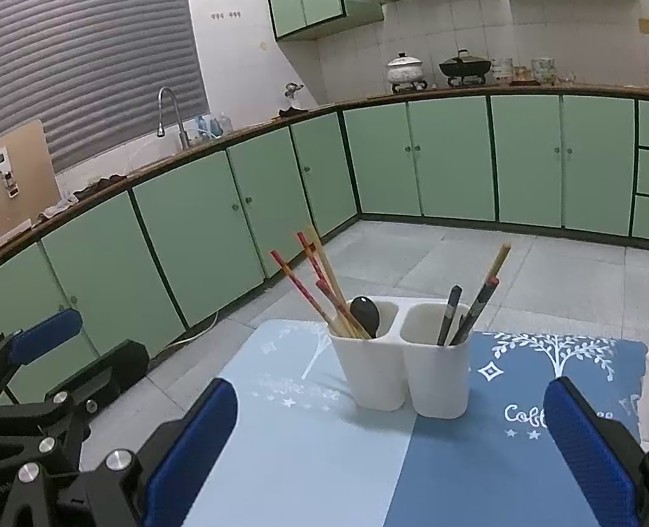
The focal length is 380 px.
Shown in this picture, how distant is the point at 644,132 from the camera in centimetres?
111.4

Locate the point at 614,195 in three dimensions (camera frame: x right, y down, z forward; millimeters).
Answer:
(1330, -344, 1345)

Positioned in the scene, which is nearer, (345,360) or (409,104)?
(345,360)

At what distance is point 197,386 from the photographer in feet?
4.456

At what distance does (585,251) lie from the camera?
1.474 metres

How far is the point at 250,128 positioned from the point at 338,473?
70.99 inches

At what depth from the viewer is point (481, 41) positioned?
73.27 inches

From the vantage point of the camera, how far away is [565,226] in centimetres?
159.7

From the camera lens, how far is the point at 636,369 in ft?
1.191

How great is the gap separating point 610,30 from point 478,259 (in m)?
1.564

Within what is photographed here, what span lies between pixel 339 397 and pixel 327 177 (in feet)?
6.106

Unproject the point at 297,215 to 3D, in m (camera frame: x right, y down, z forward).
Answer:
(-0.151, -0.259, 2.039)

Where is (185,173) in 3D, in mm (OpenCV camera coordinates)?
(-611, -384, 1515)

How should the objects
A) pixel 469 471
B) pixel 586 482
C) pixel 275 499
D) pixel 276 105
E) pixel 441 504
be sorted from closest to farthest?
pixel 586 482 < pixel 441 504 < pixel 469 471 < pixel 275 499 < pixel 276 105

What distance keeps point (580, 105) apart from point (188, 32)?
219.2 cm

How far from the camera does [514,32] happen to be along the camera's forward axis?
170.2 cm

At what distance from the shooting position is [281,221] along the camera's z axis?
1948 millimetres

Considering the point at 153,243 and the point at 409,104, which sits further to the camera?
the point at 409,104

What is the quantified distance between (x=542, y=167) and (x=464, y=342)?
161.3 cm

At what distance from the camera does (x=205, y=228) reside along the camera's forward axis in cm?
162.8

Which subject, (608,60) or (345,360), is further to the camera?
(608,60)

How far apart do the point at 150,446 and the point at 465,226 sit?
2120 millimetres

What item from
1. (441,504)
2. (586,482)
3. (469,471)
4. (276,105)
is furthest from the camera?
(276,105)
